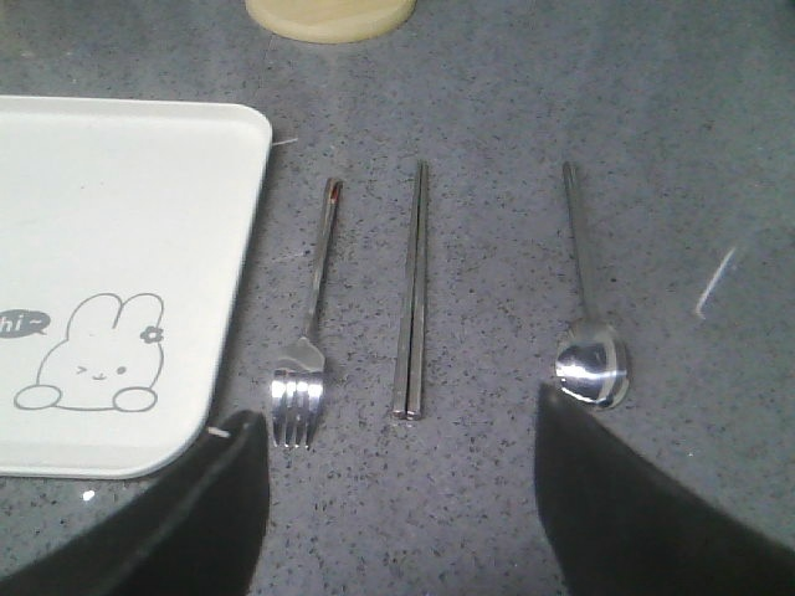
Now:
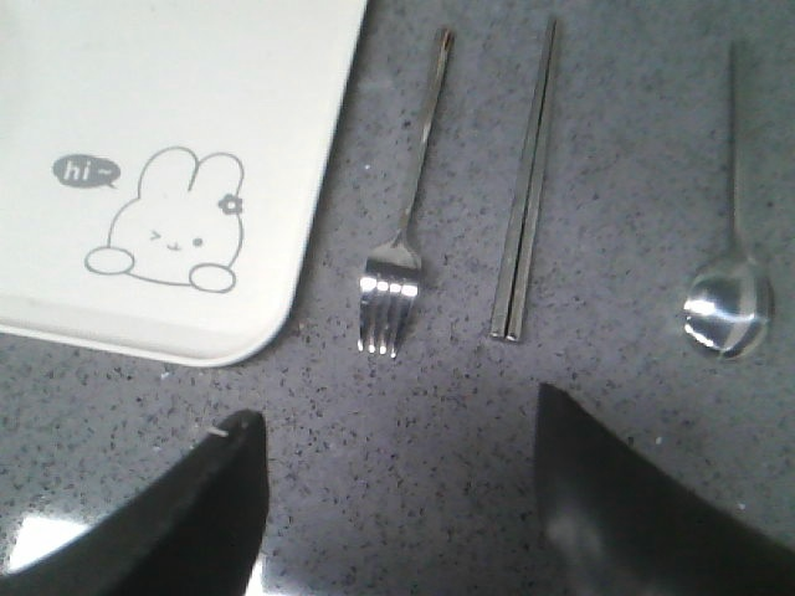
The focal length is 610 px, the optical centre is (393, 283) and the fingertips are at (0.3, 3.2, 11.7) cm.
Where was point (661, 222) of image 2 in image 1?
[527, 304]
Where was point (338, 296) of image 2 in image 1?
[253, 400]
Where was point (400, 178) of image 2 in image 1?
[303, 294]
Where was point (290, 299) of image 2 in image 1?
[206, 408]
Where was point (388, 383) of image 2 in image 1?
[304, 471]
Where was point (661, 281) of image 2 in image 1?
[535, 350]
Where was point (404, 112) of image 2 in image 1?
[304, 243]
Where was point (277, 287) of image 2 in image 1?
[195, 399]
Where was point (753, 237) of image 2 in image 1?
[604, 307]
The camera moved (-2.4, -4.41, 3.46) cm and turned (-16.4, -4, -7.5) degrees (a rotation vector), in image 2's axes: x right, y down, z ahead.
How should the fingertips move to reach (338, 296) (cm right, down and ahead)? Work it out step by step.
Match in image 1: (253, 400)
Lens distortion: small
With the camera's turn undone = (253, 400) rotated by (16.4, 4, 7.5) degrees = (296, 208)
Disparity in y = 208 - 296 = -88 px
Pixels from centre = 208 - 283 = -75 px
Depth = (focal length × move down - pixels from centre × move ahead) / disparity = (610 × (-4.41) - (-75) × 3.46) / (-88) = (-2690.1 - (-259.5)) / (-88) = -2430.6 / (-88) = 27.6 cm
Right of the camera = (x - centre x) × depth / focal length = (338 - 393) × 27.6 / 610 = -2.5 cm
Down from the camera = (y - centre y) × depth / focal length = (296 - 283) × 27.6 / 610 = 0.6 cm
Offset = (right, down, depth) - fingertips = (-2.5, 0.6, 27.6) - (0.3, 3.2, 11.7) = (-2.8, -2.6, 15.9) cm
Between the fingers? no
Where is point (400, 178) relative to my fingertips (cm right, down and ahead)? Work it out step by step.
Match in image 1: (303, 294)
Lens distortion: small
With the camera's turn undone = (303, 294) rotated by (16.4, 4, 7.5) degrees = (355, 107)
Disparity in y = 107 - 178 = -71 px
Pixels from centre = 107 - 283 = -176 px
Depth = (focal length × move down - pixels from centre × move ahead) / disparity = (610 × (-4.41) - (-176) × 3.46) / (-71) = (-2690.1 - (-608.96)) / (-71) = -2081.14 / (-71) = 29.3 cm
Right of the camera = (x - centre x) × depth / focal length = (400 - 393) × 29.3 / 610 = 0.3 cm
Down from the camera = (y - centre y) × depth / focal length = (178 - 283) × 29.3 / 610 = -5.0 cm
Offset = (right, down, depth) - fingertips = (0.3, -5.0, 29.3) - (0.3, 3.2, 11.7) = (0.0, -8.2, 17.6) cm
Between the fingers? no
